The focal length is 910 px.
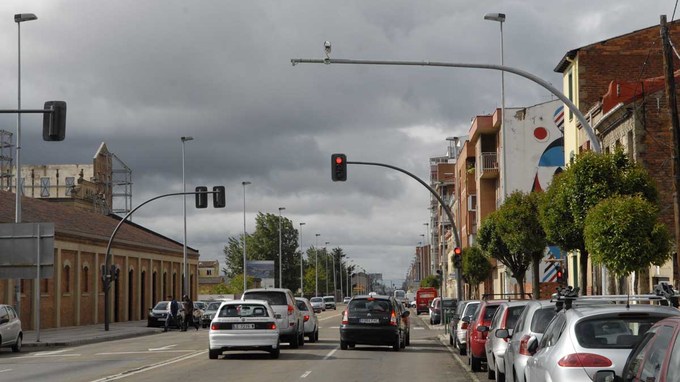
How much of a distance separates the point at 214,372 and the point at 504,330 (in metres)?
8.09

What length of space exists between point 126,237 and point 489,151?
27896mm

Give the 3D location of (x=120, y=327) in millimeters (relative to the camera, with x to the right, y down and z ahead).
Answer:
(-12447, 7773, 51812)

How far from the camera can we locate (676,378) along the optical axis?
573 centimetres

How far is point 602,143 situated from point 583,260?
1077cm

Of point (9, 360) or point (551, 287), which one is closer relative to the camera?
point (9, 360)

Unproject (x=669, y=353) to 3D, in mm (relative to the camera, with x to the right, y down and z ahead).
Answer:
(2156, 1064, 5980)

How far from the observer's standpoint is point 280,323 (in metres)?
27.9

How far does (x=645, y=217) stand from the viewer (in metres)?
21.0

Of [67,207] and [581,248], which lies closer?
[581,248]

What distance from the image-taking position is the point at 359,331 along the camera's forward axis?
88.4 ft

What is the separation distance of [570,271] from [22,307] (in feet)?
89.9

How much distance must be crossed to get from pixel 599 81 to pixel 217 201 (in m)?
17.5

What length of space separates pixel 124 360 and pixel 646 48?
1069 inches

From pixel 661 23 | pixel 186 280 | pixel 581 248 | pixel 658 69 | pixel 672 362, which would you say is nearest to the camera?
pixel 672 362

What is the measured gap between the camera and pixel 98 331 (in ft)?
149

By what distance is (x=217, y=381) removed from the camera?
17156mm

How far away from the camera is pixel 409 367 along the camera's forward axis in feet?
69.2

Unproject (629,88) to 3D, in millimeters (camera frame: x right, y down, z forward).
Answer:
(10841, -3857, 34188)

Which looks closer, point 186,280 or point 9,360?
point 9,360

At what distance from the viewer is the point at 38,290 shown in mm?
36000

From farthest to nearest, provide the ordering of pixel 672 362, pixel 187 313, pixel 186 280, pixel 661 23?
pixel 186 280
pixel 187 313
pixel 661 23
pixel 672 362

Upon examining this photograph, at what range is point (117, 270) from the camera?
4544 centimetres
